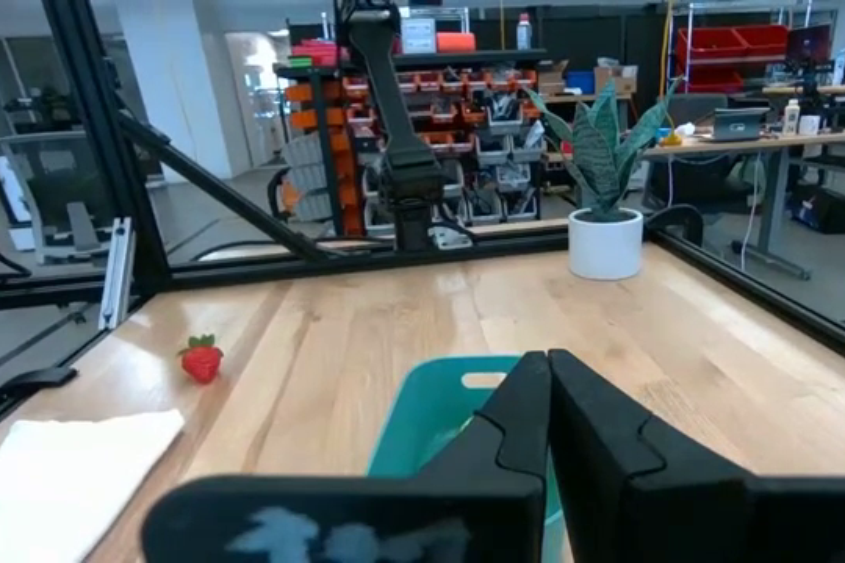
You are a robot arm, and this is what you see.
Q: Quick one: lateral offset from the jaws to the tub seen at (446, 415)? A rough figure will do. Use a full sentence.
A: For the fingers to line up with the tub seen at (446, 415), the hand should shift 47 millimeters left.
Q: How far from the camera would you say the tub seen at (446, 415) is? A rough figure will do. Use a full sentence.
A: Along the camera's viewing axis, the tub seen at (446, 415) is 364 millimeters out.
